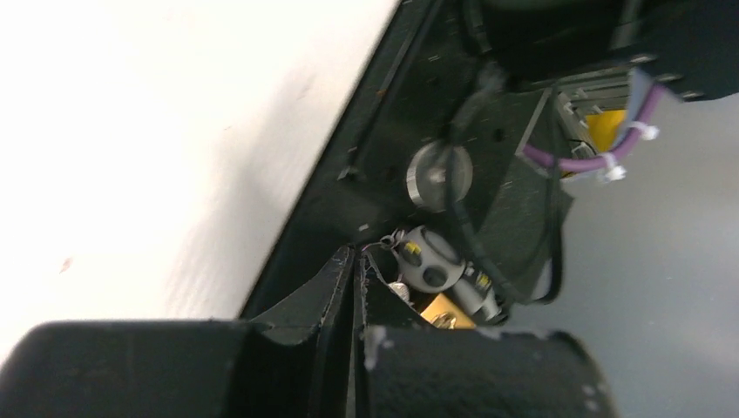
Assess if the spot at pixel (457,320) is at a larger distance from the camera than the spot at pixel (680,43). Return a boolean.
True
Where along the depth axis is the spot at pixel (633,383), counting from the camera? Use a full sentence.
The spot at pixel (633,383) is at a depth of 26.3cm.
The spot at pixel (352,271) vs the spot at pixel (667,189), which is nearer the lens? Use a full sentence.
The spot at pixel (352,271) and the spot at pixel (667,189) differ in depth, and the closer of them is the spot at pixel (352,271).
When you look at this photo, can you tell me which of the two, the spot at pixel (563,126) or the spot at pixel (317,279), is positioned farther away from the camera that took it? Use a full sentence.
From the camera's viewpoint, the farther of the spot at pixel (563,126) and the spot at pixel (317,279) is the spot at pixel (563,126).
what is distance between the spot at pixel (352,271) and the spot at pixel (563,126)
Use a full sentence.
The Euclidean distance from the spot at pixel (352,271) to the spot at pixel (563,126) measures 14.0cm.
